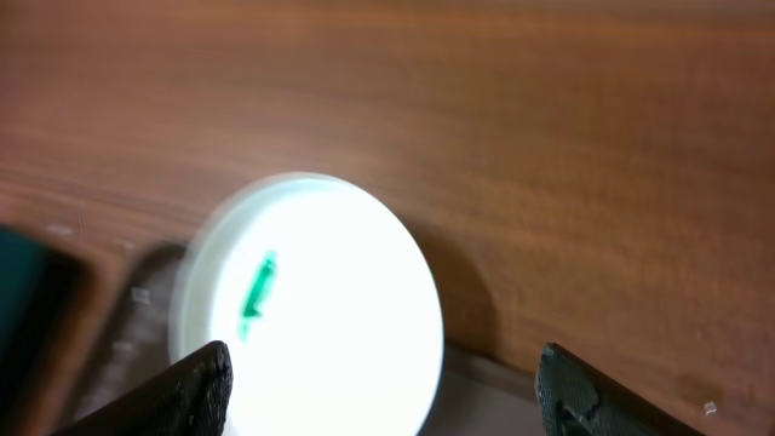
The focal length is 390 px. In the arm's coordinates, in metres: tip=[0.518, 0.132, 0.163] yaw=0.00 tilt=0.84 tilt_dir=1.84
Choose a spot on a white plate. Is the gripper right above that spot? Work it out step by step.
White plate: pixel (337, 351)
Where the gripper would land: (461, 367)
Error right in the image: about -0.085 m
Error up in the image: about 0.010 m
Image right, in the arm's axes = (cos(yaw), sin(yaw)) = (cos(0.00), sin(0.00)) = (1.000, 0.000)
Image up, in the arm's axes = (-sin(yaw), cos(yaw)) = (0.000, 1.000)
Move = error right * image right + error up * image up = -0.085 * (1.000, 0.000) + 0.010 * (0.000, 1.000) = (-0.085, 0.010) m
Target = tip + move = (0.518, 0.132) + (-0.085, 0.010) = (0.433, 0.142) m
Length of the move = sqrt((-0.085)^2 + 0.010^2) = 0.086 m
Lined up (within 0.02 m)? 0.086 >= 0.02, so no
